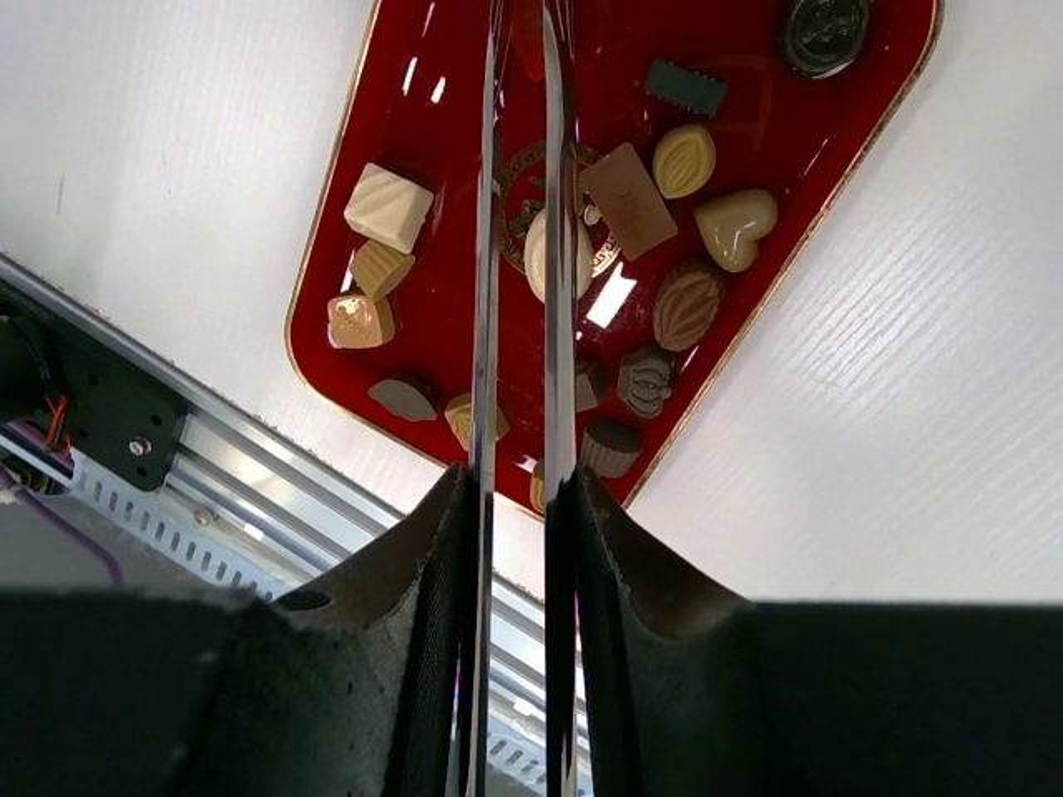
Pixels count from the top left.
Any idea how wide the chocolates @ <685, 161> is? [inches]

The chocolates @ <685, 161>: about 0.8in.

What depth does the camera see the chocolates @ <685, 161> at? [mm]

It's roughly 217mm from the lens.

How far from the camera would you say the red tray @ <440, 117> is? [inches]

That's 9.6in.

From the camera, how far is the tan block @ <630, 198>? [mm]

Its depth is about 225mm.

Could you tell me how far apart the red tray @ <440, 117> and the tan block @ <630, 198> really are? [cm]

approx 8.0cm

